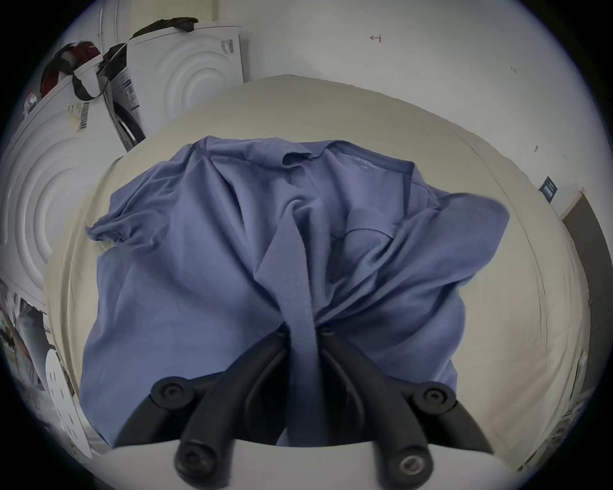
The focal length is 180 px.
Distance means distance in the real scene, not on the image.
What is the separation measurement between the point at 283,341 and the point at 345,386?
3.8 centimetres

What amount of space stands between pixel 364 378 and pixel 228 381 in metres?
0.05

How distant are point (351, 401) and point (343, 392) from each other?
0.01m

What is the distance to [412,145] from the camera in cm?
17.9

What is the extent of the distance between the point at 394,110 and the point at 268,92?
0.691 ft

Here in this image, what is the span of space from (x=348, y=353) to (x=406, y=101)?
464 mm

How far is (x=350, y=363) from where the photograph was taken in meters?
0.06

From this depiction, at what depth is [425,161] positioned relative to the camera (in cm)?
16.8

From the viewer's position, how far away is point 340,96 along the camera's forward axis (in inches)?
8.84

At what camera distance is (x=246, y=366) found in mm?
62

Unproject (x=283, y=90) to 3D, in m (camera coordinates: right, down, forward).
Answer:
(-0.038, -0.254, 0.223)

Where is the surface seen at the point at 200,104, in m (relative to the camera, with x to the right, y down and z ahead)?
(-0.177, -0.236, 0.206)

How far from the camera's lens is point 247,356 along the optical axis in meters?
0.07

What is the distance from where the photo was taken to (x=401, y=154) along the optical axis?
16.7 centimetres

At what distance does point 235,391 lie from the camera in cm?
4.6

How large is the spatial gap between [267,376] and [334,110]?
0.28 metres

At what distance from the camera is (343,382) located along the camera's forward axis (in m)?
0.06

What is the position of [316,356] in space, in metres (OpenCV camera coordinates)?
(0.005, 0.056, 0.080)
